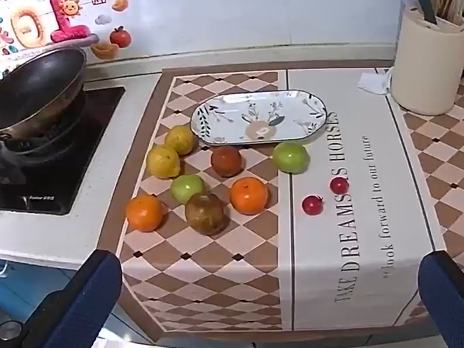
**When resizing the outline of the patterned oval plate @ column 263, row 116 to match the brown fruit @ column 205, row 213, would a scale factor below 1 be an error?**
no

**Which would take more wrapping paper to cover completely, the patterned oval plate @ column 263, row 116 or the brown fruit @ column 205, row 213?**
the patterned oval plate

